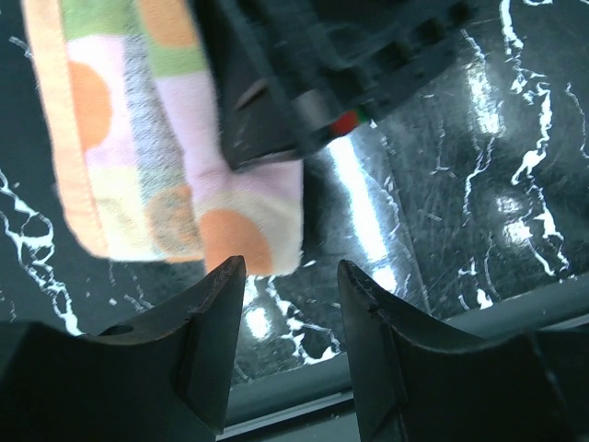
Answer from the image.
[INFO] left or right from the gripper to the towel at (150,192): left
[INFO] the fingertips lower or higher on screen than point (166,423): higher
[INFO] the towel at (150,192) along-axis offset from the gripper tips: 4cm
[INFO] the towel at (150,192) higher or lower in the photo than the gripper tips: higher
